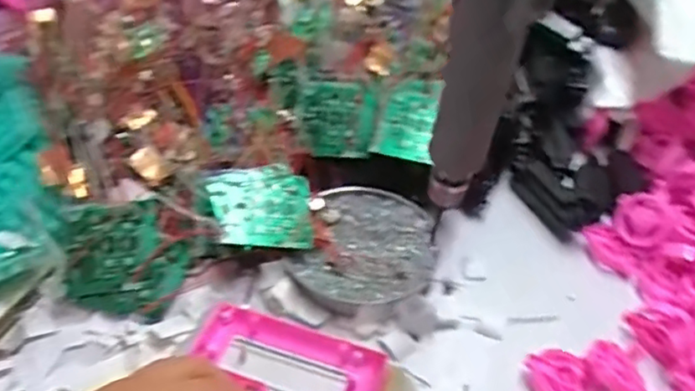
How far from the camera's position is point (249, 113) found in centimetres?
56.7

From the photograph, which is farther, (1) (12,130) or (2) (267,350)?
(1) (12,130)

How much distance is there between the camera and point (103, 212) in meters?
0.516

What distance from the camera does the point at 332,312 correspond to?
512mm

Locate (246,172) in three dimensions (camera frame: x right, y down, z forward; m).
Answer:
(-0.086, -0.019, 0.544)

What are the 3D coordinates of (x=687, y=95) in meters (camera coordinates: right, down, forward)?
(0.356, -0.105, 0.638)

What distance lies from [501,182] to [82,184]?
394 millimetres

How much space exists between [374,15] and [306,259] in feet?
0.821

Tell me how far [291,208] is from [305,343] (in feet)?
0.443

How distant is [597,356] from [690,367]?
0.256ft

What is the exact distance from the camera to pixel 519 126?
62.9 cm

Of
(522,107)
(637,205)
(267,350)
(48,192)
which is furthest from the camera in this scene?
(522,107)

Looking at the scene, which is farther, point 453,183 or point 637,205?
point 637,205

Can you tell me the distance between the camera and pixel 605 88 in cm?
66.3

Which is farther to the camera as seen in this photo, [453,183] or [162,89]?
[162,89]

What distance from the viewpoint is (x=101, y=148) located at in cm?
52.8

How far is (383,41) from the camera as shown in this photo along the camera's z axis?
1.984 ft

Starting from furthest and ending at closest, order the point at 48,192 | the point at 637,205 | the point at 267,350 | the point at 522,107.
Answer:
the point at 522,107 > the point at 637,205 > the point at 48,192 > the point at 267,350

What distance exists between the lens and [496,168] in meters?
0.649

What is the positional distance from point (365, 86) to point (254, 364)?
0.282 meters

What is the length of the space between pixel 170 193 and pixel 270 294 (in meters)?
0.117

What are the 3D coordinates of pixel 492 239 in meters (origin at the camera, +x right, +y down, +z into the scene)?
(0.138, 0.042, 0.588)

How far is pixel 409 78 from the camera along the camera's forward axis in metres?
0.595
